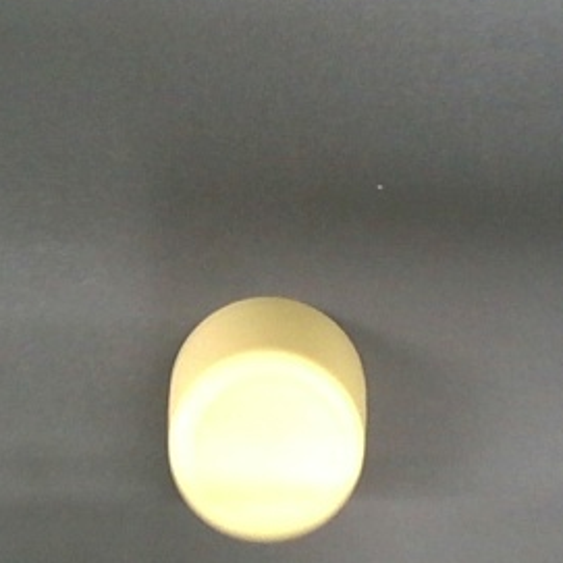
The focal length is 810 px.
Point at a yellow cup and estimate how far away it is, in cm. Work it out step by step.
Pixel: (264, 420)
Opposite edges: (167, 419), (366, 419)
Apparent size = 366 - 167 = 199 px
True size ~ 5.8 cm
Depth = focal length * true size / apparent size = 810 * 5.8 / 199 = 23.6 cm
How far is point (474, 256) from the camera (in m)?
0.31
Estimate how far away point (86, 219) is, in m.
0.30
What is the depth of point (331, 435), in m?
0.23
